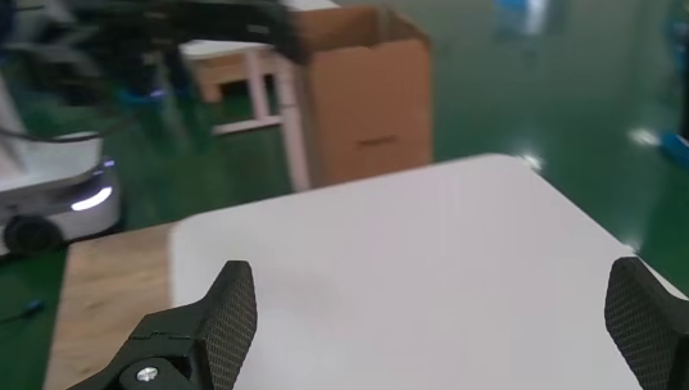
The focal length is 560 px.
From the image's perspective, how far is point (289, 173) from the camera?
267.8 cm

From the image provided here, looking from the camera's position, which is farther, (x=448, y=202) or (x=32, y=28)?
(x=448, y=202)

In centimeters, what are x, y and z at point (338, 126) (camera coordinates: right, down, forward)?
(-1.2, -15.8, 133.8)

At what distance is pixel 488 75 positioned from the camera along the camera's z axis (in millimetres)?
3416

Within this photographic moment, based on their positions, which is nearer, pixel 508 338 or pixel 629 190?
pixel 508 338

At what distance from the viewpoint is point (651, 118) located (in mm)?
2681

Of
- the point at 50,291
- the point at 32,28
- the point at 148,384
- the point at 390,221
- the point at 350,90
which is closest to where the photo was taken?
the point at 148,384

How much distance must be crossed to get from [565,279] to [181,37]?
1.695 ft

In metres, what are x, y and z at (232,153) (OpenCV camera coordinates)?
(-0.558, -0.206, 2.943)

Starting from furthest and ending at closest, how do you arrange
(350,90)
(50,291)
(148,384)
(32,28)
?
(50,291) > (350,90) > (32,28) > (148,384)

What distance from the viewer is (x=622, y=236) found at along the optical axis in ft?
6.483

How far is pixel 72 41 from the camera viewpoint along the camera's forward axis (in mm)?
317

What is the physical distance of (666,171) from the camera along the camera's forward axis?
89.84 inches

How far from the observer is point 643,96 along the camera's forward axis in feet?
9.461

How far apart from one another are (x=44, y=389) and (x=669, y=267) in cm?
200.1

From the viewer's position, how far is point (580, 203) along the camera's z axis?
219.0cm

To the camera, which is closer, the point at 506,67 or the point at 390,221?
the point at 390,221

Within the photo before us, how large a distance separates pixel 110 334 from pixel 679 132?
2356mm

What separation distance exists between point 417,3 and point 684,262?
3615 millimetres

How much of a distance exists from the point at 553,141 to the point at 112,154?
2289 mm

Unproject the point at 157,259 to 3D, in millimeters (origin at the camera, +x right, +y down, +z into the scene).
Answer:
(-630, 224, 1956)

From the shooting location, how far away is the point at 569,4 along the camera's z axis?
172.96 inches

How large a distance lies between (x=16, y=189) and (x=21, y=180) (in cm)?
5.3
